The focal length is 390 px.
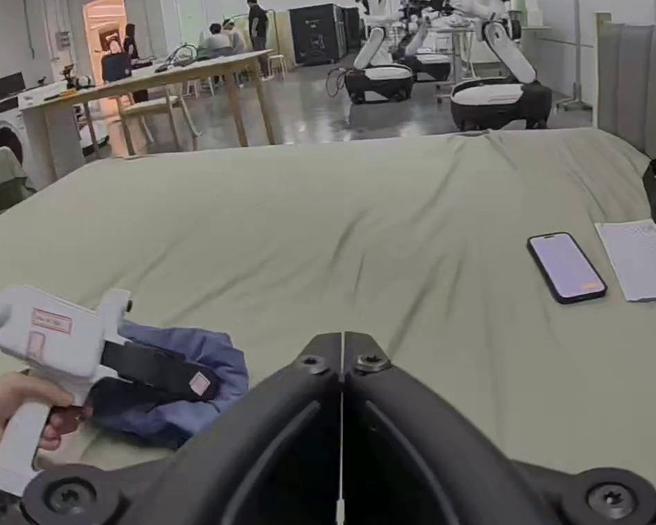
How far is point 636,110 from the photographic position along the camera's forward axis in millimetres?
757

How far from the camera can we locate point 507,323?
0.473m

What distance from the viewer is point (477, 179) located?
0.842 metres

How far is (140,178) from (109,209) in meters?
0.242

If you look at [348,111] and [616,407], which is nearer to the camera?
[616,407]

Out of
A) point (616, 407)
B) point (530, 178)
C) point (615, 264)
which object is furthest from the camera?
point (530, 178)

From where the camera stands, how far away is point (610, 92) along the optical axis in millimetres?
883

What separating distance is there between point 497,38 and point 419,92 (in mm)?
2015

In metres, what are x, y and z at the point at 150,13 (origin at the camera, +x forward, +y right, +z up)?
(5.728, -3.366, 4.361)

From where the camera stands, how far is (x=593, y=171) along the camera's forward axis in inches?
29.93

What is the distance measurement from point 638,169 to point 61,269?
51.14 inches

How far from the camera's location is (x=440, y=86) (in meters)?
4.182

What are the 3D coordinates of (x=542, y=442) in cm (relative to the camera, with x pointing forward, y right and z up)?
(33.1, 20.2, -18.8)

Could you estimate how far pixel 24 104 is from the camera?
82.14 inches

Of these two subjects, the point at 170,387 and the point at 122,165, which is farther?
the point at 122,165

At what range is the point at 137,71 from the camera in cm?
216.7

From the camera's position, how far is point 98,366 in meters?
0.323

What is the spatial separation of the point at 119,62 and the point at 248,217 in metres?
2.427

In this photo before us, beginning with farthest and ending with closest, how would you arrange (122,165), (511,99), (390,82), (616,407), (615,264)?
(390,82)
(511,99)
(122,165)
(615,264)
(616,407)

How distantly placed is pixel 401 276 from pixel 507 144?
68.3 centimetres

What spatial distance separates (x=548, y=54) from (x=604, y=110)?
287.4cm

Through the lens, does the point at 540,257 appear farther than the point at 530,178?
No

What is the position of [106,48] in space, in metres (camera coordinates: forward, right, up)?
(6.201, -4.511, 3.960)
